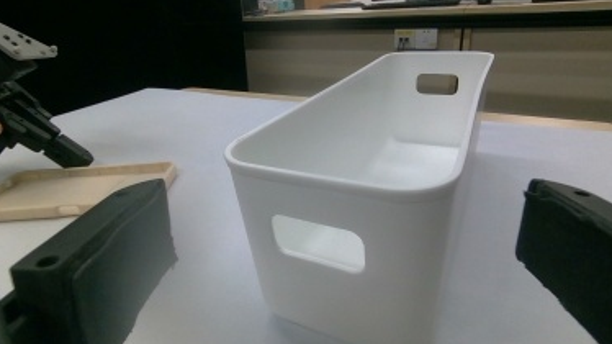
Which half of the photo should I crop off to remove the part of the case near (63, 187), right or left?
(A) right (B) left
B
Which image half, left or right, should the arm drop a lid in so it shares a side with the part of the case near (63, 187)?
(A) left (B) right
A
